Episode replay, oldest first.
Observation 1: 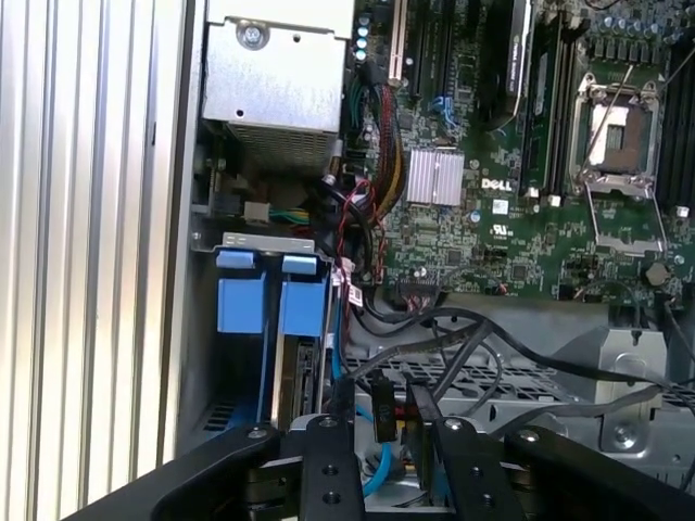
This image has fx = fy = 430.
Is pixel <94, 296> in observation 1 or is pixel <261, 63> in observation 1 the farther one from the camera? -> Pixel <94, 296> in observation 1
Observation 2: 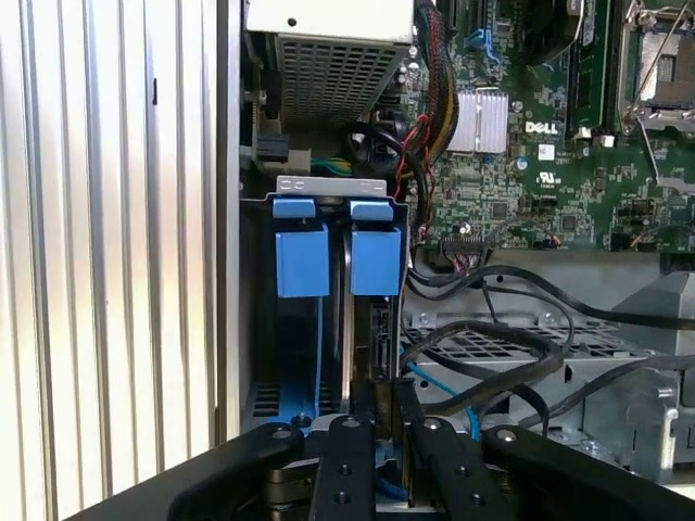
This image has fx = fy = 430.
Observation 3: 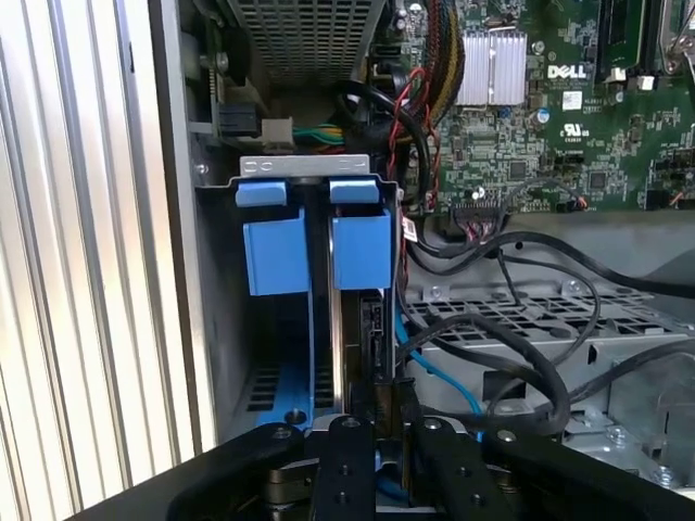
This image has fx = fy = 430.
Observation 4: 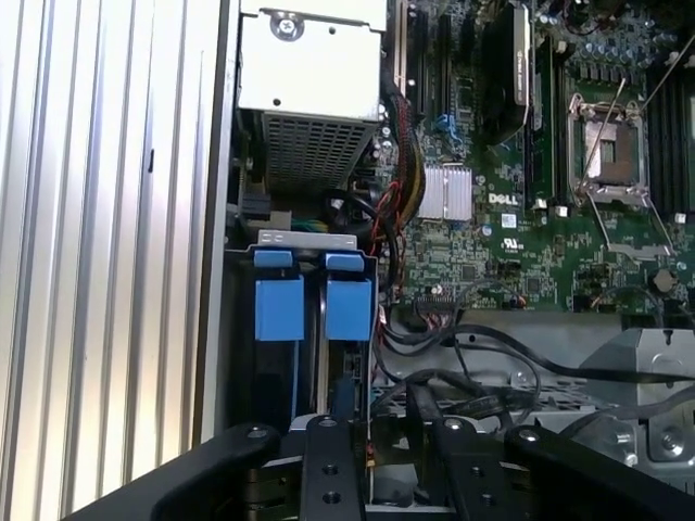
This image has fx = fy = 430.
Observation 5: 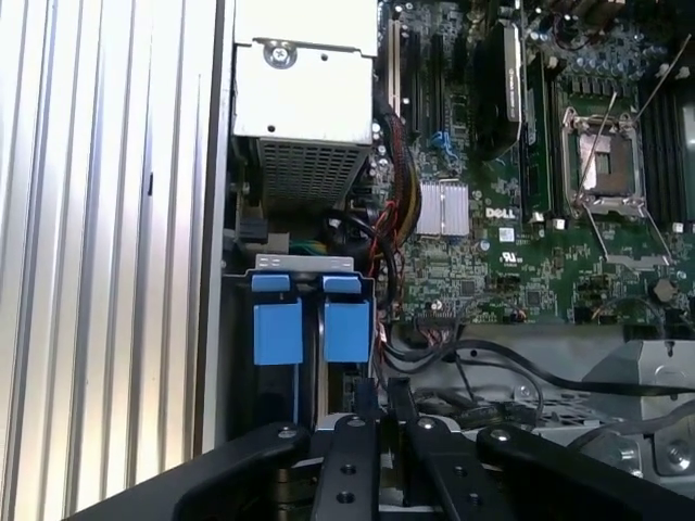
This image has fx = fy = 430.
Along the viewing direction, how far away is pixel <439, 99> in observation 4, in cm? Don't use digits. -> Thirty-five centimetres
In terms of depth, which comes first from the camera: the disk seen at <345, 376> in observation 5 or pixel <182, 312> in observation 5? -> The disk seen at <345, 376> in observation 5
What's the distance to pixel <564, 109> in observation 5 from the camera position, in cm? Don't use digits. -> Thirty-eight centimetres
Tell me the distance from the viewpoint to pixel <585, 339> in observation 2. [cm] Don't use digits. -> Twenty-nine centimetres
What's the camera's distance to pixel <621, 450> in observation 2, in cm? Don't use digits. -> Twenty-two centimetres
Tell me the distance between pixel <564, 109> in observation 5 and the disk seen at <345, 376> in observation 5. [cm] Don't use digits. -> Thirty-three centimetres
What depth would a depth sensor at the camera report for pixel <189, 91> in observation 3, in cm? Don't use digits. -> Fourteen centimetres
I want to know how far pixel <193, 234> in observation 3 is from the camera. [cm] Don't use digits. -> Thirteen centimetres
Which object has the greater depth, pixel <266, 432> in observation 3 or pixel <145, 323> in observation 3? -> Pixel <145, 323> in observation 3
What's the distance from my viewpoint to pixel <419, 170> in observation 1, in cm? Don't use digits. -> Thirty-four centimetres
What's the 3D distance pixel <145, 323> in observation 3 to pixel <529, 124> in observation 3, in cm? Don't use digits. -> Thirty centimetres
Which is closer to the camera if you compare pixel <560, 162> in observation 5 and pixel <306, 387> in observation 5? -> Pixel <306, 387> in observation 5
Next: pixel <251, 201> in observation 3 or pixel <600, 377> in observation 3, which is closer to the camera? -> Pixel <251, 201> in observation 3
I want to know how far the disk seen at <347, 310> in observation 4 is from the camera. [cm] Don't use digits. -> Nineteen centimetres
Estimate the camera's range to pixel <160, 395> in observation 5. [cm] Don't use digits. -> Thirty-two centimetres
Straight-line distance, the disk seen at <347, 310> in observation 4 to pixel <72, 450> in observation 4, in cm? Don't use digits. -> Twenty-five centimetres
